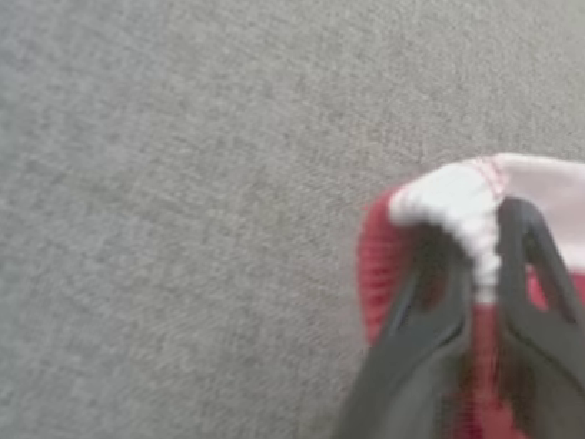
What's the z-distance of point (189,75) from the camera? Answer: 13.8 centimeters
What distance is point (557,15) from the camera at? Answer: 23.3 centimeters
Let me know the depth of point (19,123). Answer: 11.9 centimeters
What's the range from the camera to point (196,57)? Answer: 14.0 centimeters
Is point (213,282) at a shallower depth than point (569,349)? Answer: no
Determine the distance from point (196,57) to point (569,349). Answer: 9.4 centimeters
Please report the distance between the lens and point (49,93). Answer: 12.4 centimeters
